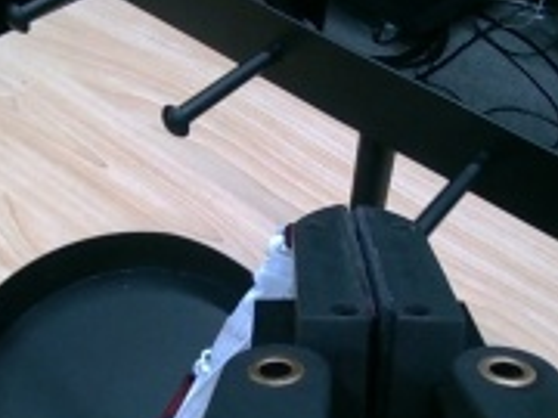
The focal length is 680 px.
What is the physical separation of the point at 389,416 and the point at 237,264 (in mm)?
261

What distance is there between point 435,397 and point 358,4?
5.944 feet

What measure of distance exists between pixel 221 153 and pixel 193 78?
0.085m

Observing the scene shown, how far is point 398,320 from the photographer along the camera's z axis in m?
0.078

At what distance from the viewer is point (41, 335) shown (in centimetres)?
34.1

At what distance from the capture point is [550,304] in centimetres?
36.3

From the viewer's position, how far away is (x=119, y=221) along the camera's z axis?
0.403 meters

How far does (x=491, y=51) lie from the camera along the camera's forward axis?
1.737 m

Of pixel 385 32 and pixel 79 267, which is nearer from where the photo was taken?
pixel 79 267

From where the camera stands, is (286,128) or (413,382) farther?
(286,128)

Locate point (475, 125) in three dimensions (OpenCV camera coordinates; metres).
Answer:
(0.048, -0.020, 0.162)

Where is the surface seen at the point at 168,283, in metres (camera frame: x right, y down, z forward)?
(-0.059, 0.041, 0.366)

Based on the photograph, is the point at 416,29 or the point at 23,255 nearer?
the point at 23,255

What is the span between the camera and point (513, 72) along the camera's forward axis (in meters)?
1.677

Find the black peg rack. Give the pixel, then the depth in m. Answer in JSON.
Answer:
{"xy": [509, 165], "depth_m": 0.163}

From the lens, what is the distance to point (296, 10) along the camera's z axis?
157.3 centimetres

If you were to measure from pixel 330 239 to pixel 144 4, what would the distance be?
0.147 metres

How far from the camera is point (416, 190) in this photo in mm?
426
